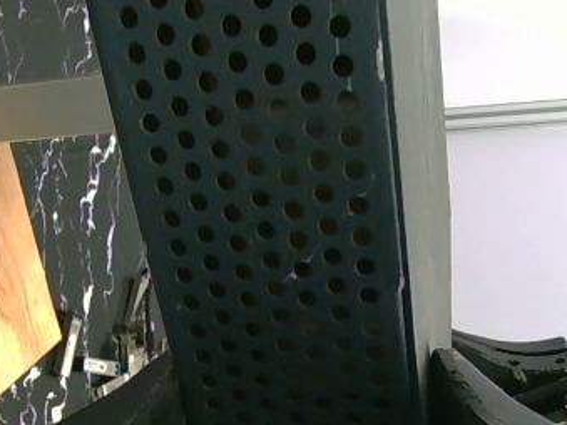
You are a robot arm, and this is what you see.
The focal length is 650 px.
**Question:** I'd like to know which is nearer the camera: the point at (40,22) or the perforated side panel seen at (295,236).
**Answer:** the perforated side panel seen at (295,236)

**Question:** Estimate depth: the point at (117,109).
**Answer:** 99 millimeters

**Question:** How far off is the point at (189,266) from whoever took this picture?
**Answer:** 105 millimeters

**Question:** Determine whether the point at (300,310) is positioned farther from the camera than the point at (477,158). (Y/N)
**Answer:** N

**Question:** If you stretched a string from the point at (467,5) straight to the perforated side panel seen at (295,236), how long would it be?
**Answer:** 944 millimeters

